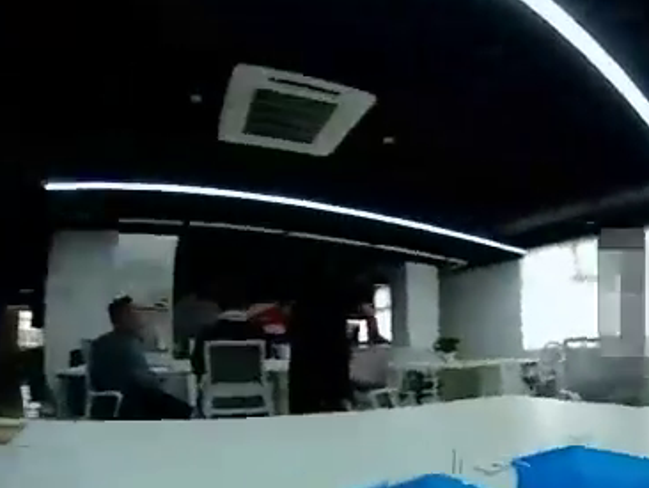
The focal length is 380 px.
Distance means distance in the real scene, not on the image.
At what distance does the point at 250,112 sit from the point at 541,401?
7.872 ft

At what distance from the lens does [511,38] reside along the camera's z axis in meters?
1.80

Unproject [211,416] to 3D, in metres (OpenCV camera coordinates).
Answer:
(-0.831, 1.079, 2.283)

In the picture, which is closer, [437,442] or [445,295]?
[437,442]

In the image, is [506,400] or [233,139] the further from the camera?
[233,139]

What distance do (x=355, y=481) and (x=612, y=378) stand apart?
2.04 metres

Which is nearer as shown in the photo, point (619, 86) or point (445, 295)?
point (619, 86)

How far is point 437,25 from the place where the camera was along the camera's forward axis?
182.5 cm

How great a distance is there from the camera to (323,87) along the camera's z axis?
2235mm

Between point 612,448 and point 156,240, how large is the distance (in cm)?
418.9

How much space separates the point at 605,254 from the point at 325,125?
387.4 centimetres

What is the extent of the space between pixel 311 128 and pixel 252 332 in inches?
58.94

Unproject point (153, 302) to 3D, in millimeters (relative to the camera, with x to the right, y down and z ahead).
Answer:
(-1805, 470, 3570)

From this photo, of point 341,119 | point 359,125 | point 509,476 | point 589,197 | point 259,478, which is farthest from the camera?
point 589,197

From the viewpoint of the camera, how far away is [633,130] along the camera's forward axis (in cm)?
225.2

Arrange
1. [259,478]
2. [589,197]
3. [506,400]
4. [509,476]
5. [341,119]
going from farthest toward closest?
[589,197], [341,119], [506,400], [259,478], [509,476]

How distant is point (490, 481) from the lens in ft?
1.24

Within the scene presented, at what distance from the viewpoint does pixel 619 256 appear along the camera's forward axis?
3649mm

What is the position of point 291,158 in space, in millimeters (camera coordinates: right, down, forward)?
(-325, -767, 3323)

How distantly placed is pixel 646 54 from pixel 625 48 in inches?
6.41

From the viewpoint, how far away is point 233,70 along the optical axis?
6.767ft

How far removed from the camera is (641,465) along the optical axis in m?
0.24

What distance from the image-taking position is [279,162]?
11.022ft
